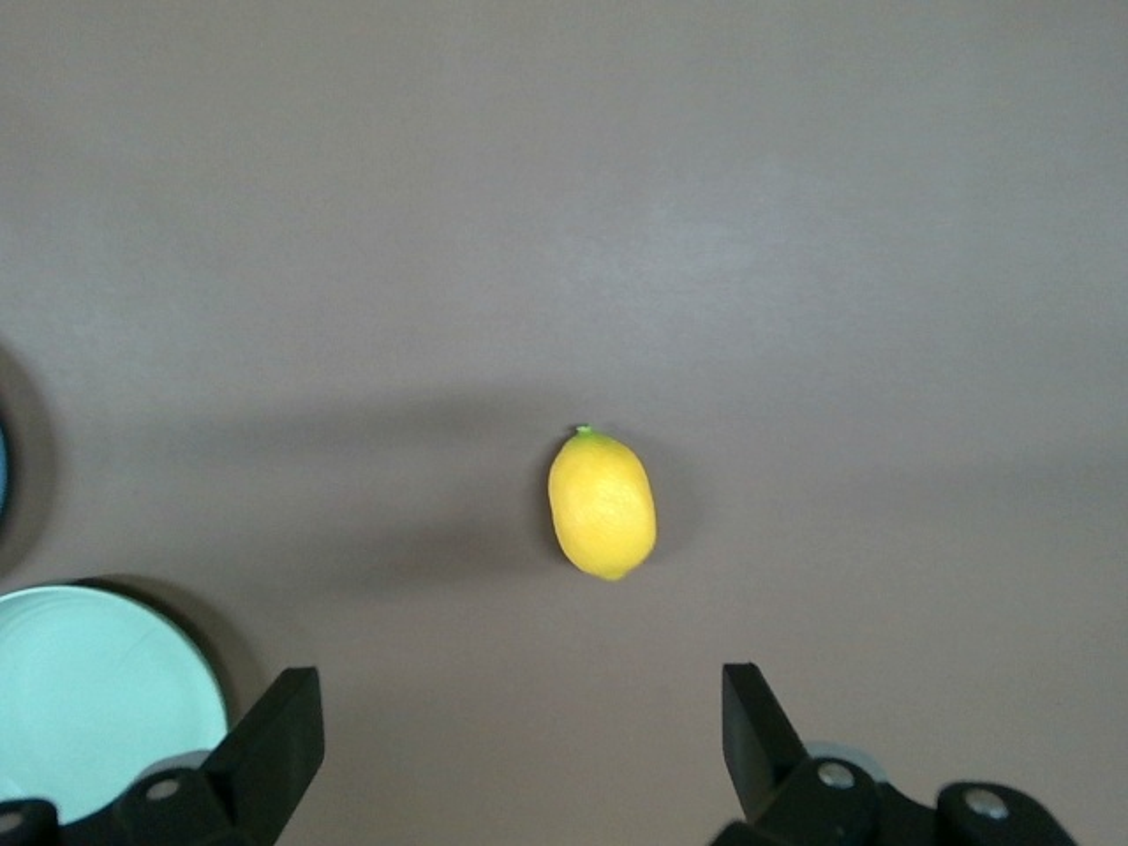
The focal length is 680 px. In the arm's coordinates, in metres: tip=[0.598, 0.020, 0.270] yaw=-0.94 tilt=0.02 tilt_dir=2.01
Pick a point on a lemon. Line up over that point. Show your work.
Lemon: pixel (601, 497)
Where the gripper would land: (553, 489)
Offset right in the image ≈ 0.026 m
Offset up in the image ≈ -0.002 m
Image right, in the arm's axes = (cos(yaw), sin(yaw)) = (cos(-0.94), sin(-0.94)) = (0.590, -0.808)
Image up, in the arm's axes = (-sin(yaw), cos(yaw)) = (0.808, 0.590)
Move = offset right × image right + offset up × image up = 0.026 × (0.590, -0.808) + (-0.002) × (0.808, 0.590) = (0.014, -0.022) m
Target = tip + move = (0.598, 0.020) + (0.014, -0.022) = (0.612, -0.002) m
Length of the move = √(0.014² + (-0.022)²) = 0.026 m
Lined up to begin with (within 0.02 m)? 0.026 ≥ 0.02, so no
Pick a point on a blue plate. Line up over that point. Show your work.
Blue plate: pixel (108, 688)
Where the gripper would land: (553, 489)
Offset right in the image ≈ -0.297 m
Offset up in the image ≈ -0.140 m
Image right, in the arm's axes = (cos(yaw), sin(yaw)) = (cos(-0.94), sin(-0.94)) = (0.590, -0.808)
Image up, in the arm's axes = (-sin(yaw), cos(yaw)) = (0.808, 0.590)
Move = offset right × image right + offset up × image up = -0.297 × (0.590, -0.808) + (-0.140) × (0.808, 0.590) = (-0.288, 0.157) m
Target = tip + move = (0.598, 0.020) + (-0.288, 0.157) = (0.310, 0.177) m
Length of the move = √((-0.288)² + 0.157²) = 0.328 m
Lined up to begin with (within 0.02 m)? 0.328 ≥ 0.02, so no
